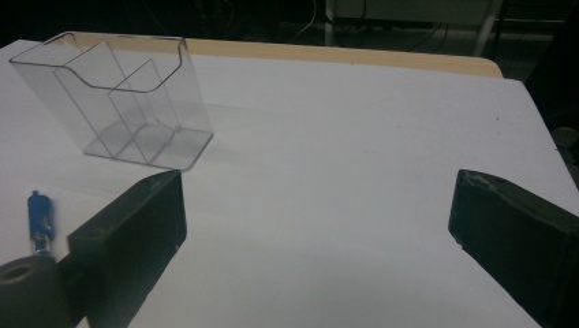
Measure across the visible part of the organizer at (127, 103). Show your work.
Physical size ~ 11.2 cm
Opposite edges: (108, 157), (114, 37)
Apparent size = sqrt((114 - 108)**2 + (157 - 37)**2) = 120 px
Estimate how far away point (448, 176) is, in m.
0.251
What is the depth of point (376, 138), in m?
0.291
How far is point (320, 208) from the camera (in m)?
0.238
